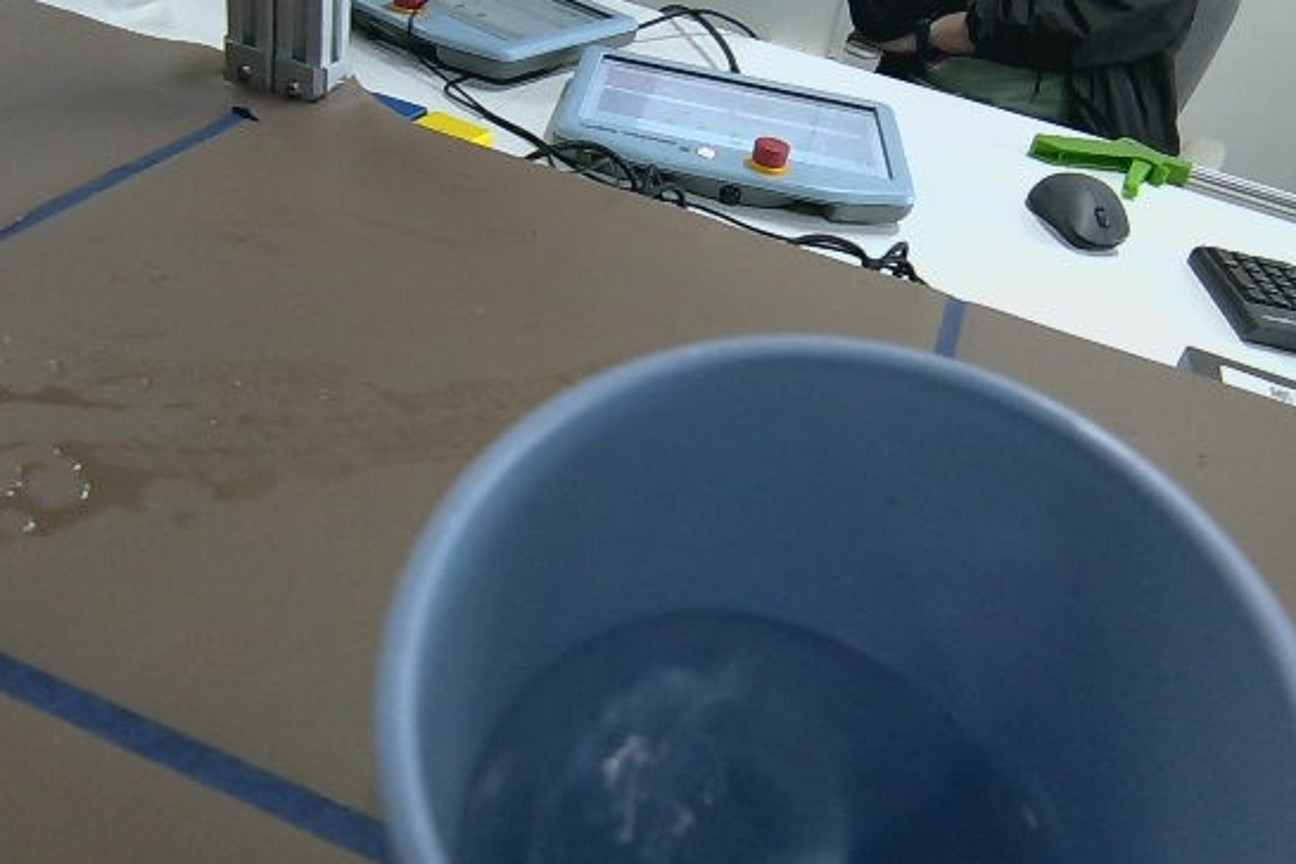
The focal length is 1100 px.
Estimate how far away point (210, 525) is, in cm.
35.5
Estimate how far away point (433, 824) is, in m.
0.131
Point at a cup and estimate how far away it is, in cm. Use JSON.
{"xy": [587, 758], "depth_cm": 19.2}
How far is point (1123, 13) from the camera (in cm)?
151.1
